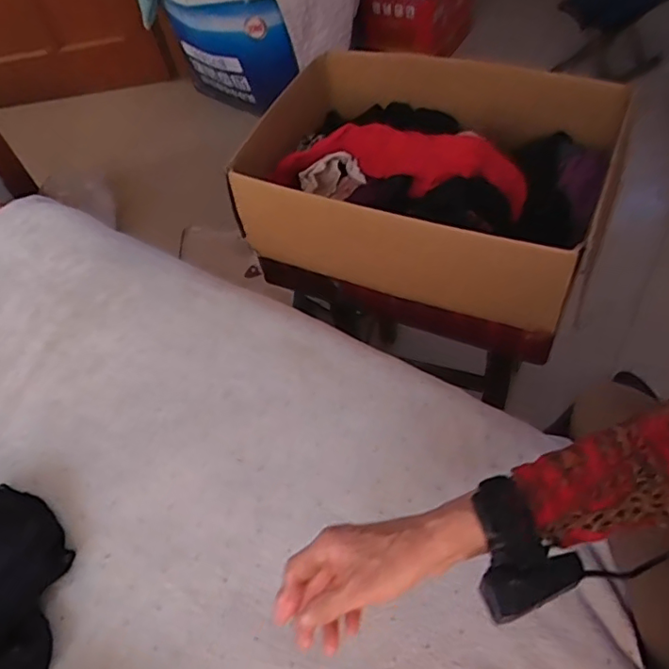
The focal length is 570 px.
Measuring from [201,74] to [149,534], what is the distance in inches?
66.63

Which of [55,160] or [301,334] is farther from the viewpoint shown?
[55,160]

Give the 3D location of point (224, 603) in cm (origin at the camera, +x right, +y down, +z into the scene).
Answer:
(-10.3, 25.3, 53.2)

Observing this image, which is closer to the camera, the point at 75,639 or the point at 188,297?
the point at 75,639

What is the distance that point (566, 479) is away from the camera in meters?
0.376

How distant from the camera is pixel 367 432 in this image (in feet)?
2.035

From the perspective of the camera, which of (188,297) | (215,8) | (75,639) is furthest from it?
(215,8)

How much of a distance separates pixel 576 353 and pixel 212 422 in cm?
110.4

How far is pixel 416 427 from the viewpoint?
2.039 ft

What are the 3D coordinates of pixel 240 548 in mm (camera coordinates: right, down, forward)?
(-93, 213, 563)

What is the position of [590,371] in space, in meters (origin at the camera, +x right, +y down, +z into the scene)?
(0.666, 0.097, 1.472)

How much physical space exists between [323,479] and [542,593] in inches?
10.36

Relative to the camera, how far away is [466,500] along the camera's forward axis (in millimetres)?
401

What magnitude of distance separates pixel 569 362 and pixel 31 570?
4.232ft

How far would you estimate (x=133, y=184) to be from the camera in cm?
161.9

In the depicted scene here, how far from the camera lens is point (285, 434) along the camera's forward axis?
0.621 metres

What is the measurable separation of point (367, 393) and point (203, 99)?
1663 mm

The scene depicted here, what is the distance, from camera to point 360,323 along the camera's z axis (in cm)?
125.0

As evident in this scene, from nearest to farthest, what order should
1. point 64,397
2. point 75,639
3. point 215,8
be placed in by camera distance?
point 75,639 → point 64,397 → point 215,8

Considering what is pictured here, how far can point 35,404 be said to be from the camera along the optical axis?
2.197ft

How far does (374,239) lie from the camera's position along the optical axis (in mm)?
707

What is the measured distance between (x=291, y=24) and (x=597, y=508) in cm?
167.6

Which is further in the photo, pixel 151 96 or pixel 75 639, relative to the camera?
pixel 151 96
